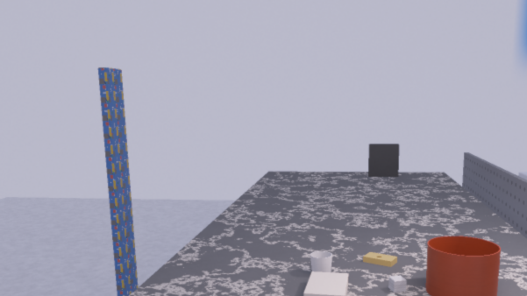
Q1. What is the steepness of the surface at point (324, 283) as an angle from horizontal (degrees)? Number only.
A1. 0

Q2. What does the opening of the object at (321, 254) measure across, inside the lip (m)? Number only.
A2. 0.046

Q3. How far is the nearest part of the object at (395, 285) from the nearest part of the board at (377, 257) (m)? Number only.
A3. 0.125

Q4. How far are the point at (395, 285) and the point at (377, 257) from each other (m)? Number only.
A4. 0.180

